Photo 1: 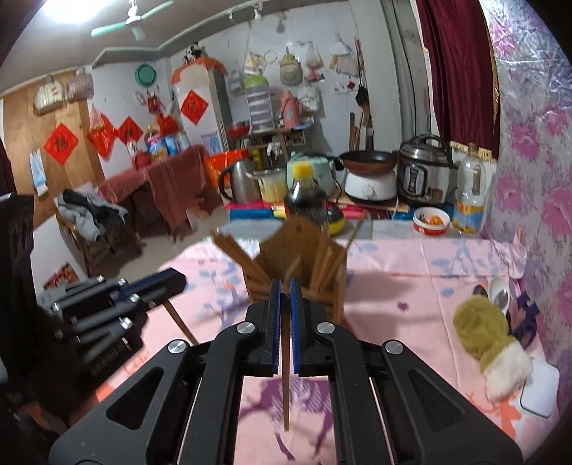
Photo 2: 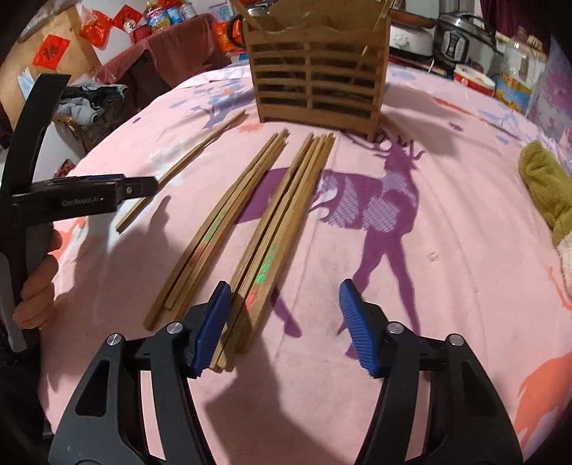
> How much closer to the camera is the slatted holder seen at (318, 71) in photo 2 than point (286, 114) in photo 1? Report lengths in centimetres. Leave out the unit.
173
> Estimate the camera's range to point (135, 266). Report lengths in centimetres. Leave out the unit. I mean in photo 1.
161
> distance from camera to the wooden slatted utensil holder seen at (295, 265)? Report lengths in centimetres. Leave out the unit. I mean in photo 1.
32
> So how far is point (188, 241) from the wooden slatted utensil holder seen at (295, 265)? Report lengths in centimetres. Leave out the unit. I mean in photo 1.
180
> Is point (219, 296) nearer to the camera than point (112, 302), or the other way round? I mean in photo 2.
point (219, 296)
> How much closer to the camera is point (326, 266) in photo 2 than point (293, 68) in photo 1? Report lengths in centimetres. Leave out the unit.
177
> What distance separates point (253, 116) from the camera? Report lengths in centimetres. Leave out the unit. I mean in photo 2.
26
